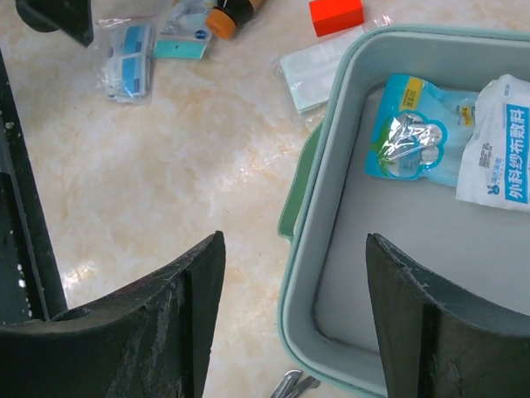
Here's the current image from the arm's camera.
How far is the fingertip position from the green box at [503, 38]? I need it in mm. 221
